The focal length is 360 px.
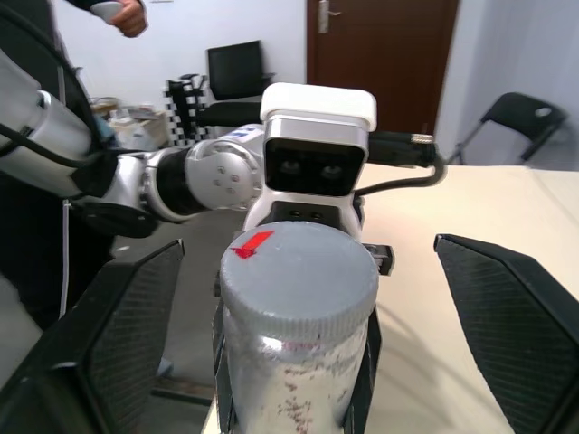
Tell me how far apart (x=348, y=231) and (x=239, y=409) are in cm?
9.5

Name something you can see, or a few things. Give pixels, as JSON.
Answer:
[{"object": "dark wooden door", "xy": [380, 53]}]

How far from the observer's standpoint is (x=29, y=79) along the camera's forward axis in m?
0.25

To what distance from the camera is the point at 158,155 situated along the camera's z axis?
0.30m

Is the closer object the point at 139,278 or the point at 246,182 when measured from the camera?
the point at 139,278

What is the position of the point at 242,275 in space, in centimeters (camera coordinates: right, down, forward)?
(-1.0, 1.5, 8.7)

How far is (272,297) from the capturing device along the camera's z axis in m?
0.08

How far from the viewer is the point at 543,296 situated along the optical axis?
0.210ft

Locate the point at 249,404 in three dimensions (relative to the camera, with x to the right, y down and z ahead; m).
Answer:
(-0.009, 0.050, 0.093)

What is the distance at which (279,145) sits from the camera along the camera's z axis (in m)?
0.14

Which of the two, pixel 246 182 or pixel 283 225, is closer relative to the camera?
pixel 283 225

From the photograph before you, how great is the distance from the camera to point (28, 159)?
0.25 metres

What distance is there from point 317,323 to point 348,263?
0.02 metres

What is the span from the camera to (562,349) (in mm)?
58

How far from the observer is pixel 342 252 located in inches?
3.73

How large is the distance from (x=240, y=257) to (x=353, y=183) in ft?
0.28

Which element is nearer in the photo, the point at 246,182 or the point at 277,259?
the point at 277,259

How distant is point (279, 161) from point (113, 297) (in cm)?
9.9
